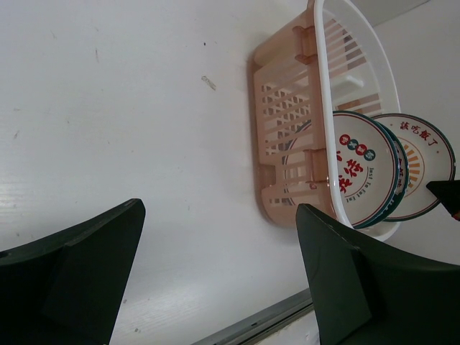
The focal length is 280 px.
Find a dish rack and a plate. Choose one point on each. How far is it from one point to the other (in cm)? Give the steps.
Dish rack: at (323, 65), depth: about 38.3 cm
Plate: at (430, 154), depth: about 48.4 cm
Offset across the image: about 24.7 cm
Depth offset = 48.4 - 38.3 = 10.1 cm
Straight-line distance = sqrt(offset across the image^2 + depth offset^2) = sqrt(24.7^2 + 10.1^2) = 26.7 cm
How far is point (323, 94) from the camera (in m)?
0.379
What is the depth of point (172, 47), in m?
0.416
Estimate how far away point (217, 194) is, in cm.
44.0
